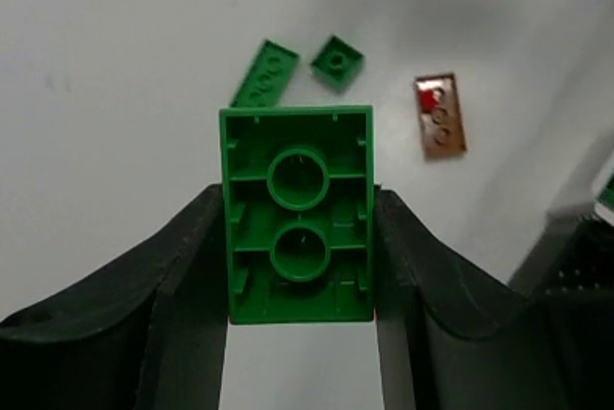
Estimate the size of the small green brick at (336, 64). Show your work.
Physical size ≈ 3.4 cm
Edge pixels: (325, 80), (351, 45)
Size in the image = √((351 − 325)² + (80 − 45)²) = 44 px
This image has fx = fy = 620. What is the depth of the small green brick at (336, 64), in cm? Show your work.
Depth = focal length × physical size ÷ size in the image = 620 × 3.4 ÷ 44 = 47.9 cm
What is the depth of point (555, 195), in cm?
46.8
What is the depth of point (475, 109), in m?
0.484
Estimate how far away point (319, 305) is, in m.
0.137
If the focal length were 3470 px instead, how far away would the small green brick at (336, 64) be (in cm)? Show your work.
Depth = focal length × physical size ÷ size in the image = 3470 × 3.4 ÷ 44 = 268.1 cm
